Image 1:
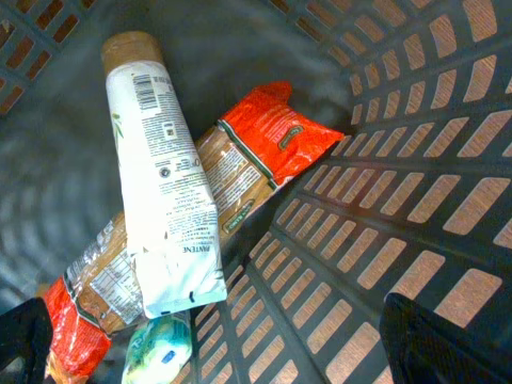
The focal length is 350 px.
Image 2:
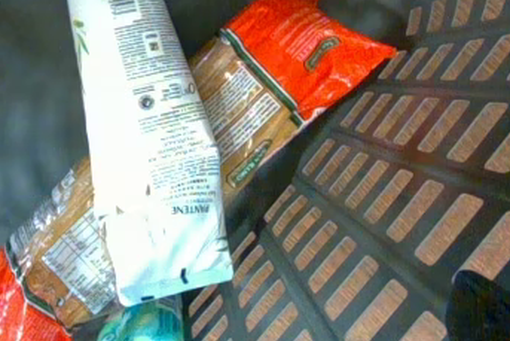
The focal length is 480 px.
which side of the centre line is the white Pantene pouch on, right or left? left
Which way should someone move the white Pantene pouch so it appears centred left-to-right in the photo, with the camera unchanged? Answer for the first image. right
